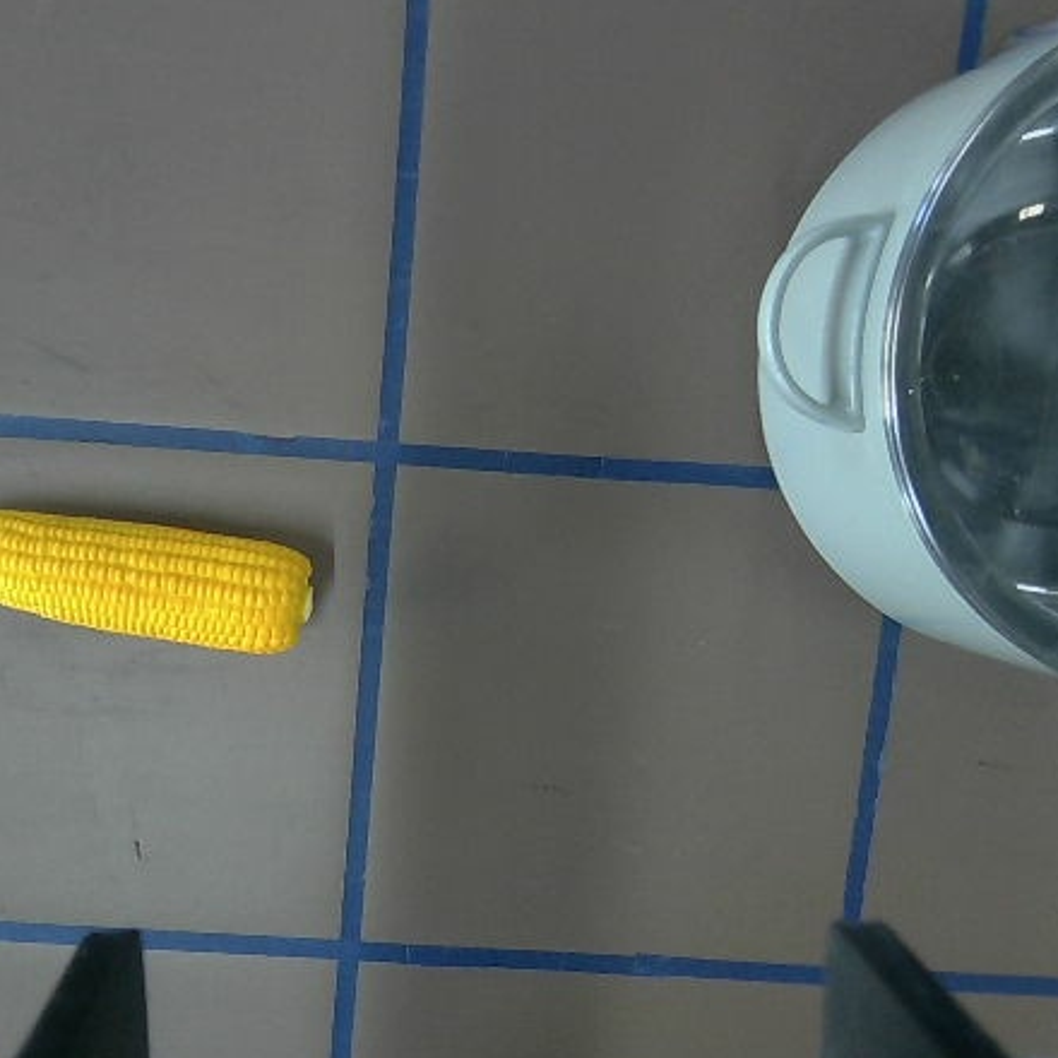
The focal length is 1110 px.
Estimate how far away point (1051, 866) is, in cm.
53.3
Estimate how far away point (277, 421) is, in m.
0.50
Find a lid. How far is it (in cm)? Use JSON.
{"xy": [1020, 321], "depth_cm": 46.3}
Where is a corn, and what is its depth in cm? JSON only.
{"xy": [207, 590], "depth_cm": 46.0}
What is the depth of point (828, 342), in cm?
40.2
